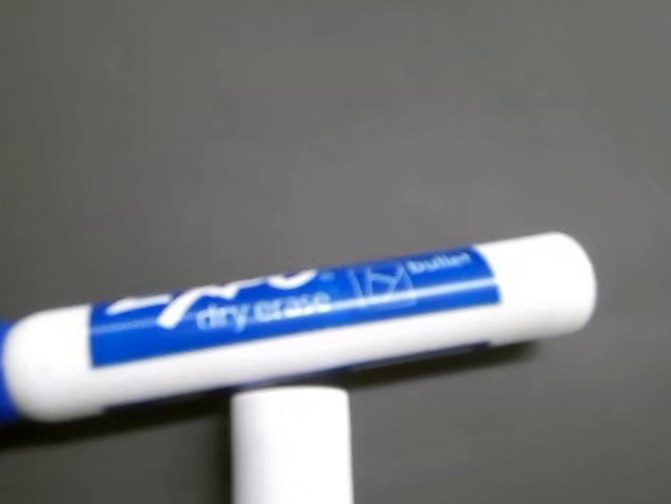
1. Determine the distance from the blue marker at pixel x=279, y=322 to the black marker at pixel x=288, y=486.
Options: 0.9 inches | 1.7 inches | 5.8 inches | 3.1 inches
0.9 inches
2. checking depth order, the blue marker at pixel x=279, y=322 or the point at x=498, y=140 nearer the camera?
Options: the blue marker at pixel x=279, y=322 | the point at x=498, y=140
the blue marker at pixel x=279, y=322
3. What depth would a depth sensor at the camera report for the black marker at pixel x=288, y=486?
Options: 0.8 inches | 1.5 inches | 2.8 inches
2.8 inches
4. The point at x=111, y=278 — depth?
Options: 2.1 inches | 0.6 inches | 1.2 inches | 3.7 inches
3.7 inches
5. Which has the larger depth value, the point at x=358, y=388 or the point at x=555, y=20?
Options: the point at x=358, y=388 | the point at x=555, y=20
the point at x=555, y=20
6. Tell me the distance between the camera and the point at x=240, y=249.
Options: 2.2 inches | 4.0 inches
4.0 inches
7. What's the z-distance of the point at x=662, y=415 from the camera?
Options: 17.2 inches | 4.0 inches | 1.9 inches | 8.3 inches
4.0 inches
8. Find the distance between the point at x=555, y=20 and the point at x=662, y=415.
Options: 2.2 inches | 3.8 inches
3.8 inches
